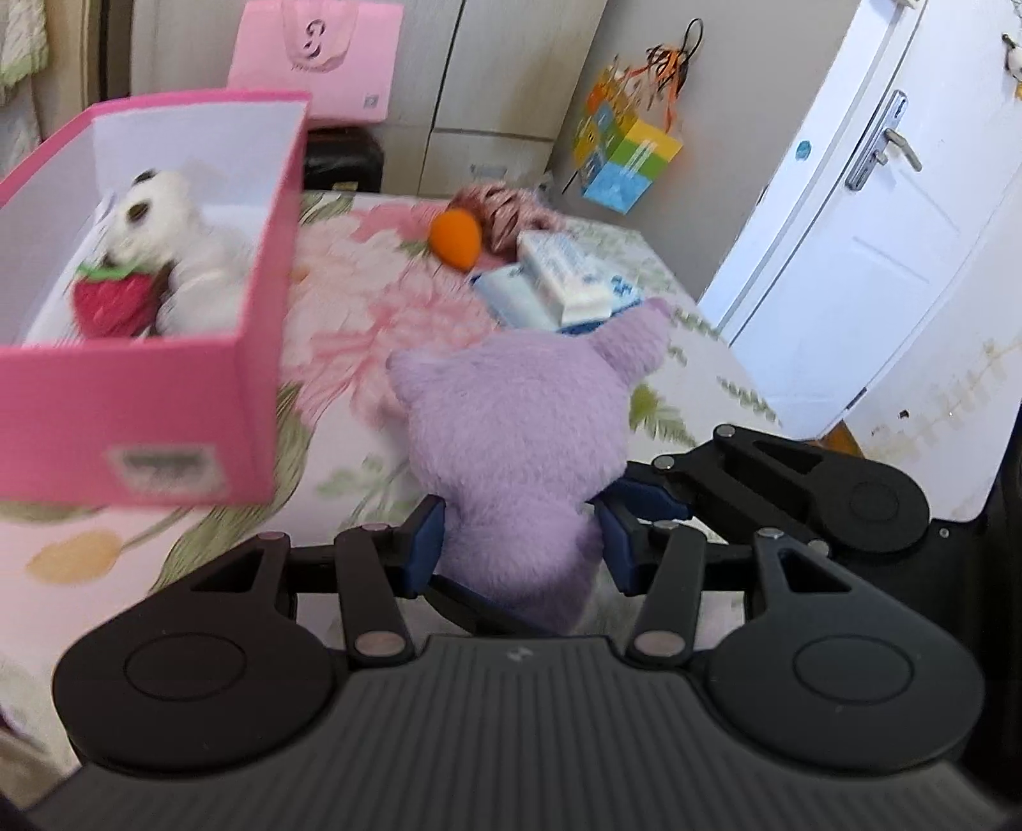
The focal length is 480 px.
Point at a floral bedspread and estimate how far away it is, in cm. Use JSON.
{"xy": [370, 293], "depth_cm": 31.9}
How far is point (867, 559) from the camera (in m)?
0.101
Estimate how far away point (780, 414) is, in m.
1.209
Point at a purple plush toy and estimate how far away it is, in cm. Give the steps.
Pixel: (519, 419)
Edges: (525, 330), (583, 609)
Span in pixels = √((583 - 525)² + (609 - 330)²) = 285 px
Real span ≈ 8.9 cm
Distance from the camera = focal length × real span / span in pixels = 480 × 8.9 / 285 = 15.0 cm
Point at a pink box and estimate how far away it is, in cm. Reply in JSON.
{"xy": [151, 419], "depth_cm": 12.9}
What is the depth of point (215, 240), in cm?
22.8
